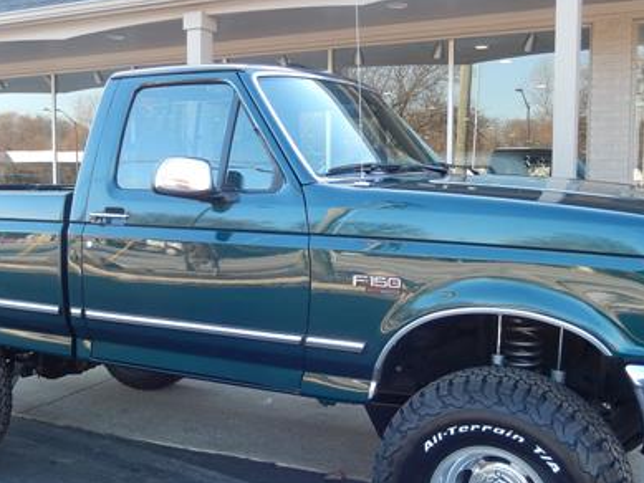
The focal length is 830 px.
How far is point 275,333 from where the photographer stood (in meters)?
3.49

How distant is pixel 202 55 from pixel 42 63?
5.18 metres

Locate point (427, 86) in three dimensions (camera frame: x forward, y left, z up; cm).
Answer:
(964, -122, 179)

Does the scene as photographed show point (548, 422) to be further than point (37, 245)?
No

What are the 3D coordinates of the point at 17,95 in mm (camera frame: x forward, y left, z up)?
(12885, 4831, 2326)

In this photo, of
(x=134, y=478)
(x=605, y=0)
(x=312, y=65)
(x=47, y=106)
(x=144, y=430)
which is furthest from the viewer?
(x=47, y=106)

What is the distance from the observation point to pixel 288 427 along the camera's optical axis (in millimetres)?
5500

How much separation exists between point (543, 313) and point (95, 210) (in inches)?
85.4

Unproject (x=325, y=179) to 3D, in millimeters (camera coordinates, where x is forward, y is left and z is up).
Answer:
(3513, -13, 263)

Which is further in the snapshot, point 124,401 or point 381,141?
point 124,401

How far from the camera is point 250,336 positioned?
140 inches

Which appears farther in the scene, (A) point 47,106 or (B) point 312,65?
(A) point 47,106

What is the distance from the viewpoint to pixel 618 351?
2905mm

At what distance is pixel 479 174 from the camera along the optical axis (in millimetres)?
4354

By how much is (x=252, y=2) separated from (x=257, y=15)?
0.77 m

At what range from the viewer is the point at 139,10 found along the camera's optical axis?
8.45 meters

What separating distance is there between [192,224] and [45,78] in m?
9.86

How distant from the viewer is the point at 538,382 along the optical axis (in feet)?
10.0

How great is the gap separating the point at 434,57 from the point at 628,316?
705 centimetres

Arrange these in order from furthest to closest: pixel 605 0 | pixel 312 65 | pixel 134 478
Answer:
1. pixel 312 65
2. pixel 605 0
3. pixel 134 478

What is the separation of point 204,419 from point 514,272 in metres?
3.17

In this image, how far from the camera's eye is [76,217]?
13.2 feet

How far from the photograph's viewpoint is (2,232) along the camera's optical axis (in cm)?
422
